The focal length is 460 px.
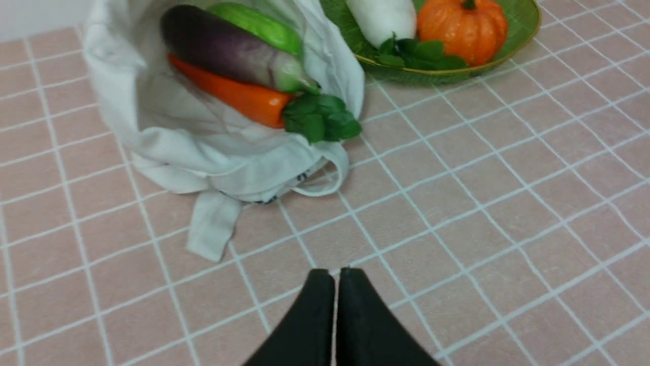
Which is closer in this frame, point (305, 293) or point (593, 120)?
point (305, 293)

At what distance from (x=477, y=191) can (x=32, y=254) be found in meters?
0.33

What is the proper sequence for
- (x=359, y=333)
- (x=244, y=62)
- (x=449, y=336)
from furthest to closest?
(x=244, y=62) > (x=449, y=336) > (x=359, y=333)

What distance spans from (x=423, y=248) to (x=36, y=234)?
0.889ft

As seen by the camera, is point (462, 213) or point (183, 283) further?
point (462, 213)

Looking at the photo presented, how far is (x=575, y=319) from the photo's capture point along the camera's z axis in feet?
1.02

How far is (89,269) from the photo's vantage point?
0.30 meters

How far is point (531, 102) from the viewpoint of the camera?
1.482 feet

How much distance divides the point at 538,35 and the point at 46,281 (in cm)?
53.7

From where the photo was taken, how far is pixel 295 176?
32.3 cm

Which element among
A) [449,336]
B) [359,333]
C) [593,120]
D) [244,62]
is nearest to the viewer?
[359,333]

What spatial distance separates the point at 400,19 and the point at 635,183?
0.837ft

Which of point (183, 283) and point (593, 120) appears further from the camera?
point (593, 120)

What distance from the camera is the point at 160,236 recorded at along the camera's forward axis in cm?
32.3

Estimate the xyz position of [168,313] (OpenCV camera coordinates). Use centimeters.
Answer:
(-10.0, 7.8, 28.9)

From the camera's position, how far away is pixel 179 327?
284 mm

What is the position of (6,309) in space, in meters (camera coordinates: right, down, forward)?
(-0.197, 0.074, 0.282)

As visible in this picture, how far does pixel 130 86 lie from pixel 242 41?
9.6 centimetres

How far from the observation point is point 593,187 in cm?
38.8

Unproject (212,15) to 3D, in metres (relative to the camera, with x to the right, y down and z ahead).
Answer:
(-0.089, -0.134, 0.357)

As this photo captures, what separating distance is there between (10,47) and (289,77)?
29.5 centimetres

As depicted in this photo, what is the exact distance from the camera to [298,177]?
33.3cm

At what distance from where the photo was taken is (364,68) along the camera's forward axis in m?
0.45
